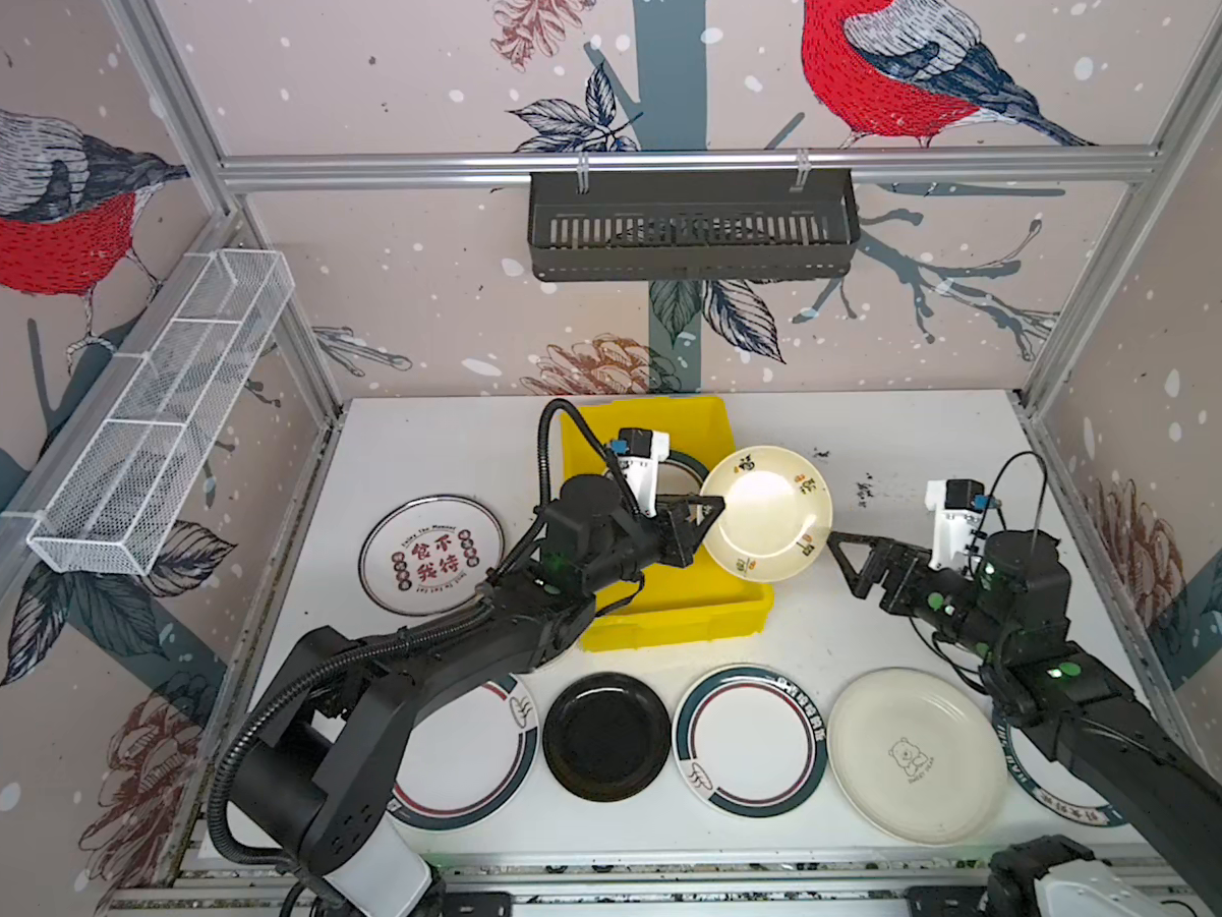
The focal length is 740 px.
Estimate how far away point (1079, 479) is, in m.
1.185
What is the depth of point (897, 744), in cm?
86.6
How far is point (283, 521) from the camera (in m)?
1.157
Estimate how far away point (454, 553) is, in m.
1.050
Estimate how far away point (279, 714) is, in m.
0.430
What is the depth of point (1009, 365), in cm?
124.1
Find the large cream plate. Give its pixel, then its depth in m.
(918, 751), 0.863 m
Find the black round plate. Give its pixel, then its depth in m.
(606, 736), 0.865 m
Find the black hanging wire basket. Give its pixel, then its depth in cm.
(617, 224), 97.6 cm
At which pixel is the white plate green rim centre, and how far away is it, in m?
(749, 740), 0.865 m
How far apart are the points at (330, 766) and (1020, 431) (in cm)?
113.8
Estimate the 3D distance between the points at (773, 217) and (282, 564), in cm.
86.6
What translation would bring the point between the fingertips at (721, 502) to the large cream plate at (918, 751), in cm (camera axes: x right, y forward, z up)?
23.2, 3.0, -29.2
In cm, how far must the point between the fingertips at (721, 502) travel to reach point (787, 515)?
7.5
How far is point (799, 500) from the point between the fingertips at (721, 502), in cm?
8.9
